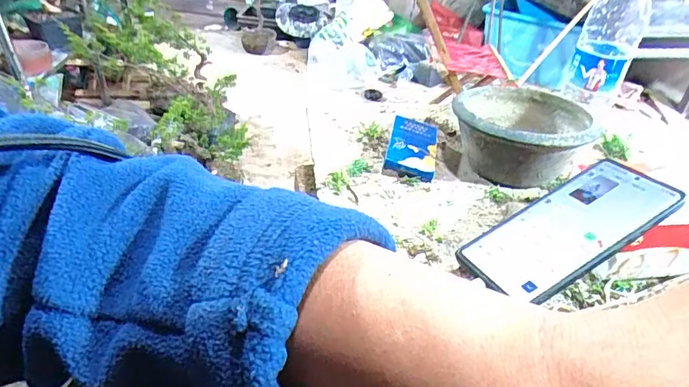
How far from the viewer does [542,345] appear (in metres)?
0.112

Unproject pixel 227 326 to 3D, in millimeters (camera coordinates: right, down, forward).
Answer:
(-36, 41, 143)

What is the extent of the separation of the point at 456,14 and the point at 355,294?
7.166 ft

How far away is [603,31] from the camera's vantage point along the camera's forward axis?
537 mm

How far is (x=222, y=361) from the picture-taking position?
5.65 inches

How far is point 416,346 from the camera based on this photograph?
4.89 inches

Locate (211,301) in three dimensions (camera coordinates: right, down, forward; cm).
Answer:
(-4.2, 3.4, 14.7)

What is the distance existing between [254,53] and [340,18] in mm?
801

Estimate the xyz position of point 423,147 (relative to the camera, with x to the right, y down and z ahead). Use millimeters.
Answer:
(90, -53, 531)

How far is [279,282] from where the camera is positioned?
0.142 metres

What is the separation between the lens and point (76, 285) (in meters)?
0.169

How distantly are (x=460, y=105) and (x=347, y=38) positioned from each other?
169.8cm

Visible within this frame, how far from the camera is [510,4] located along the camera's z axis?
213.3 centimetres

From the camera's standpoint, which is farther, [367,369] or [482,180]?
[482,180]

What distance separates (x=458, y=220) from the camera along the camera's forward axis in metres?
0.455

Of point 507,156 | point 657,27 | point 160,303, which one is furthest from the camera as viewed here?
point 657,27

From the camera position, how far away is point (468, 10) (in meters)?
2.069

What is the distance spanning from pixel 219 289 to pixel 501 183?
41.1cm

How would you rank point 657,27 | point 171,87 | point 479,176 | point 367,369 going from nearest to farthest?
point 367,369
point 479,176
point 657,27
point 171,87

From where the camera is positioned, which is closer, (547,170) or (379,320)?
(379,320)

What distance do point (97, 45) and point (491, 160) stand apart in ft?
6.140

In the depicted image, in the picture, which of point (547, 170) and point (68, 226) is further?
point (547, 170)

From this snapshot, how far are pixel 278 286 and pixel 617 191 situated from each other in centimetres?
33.5
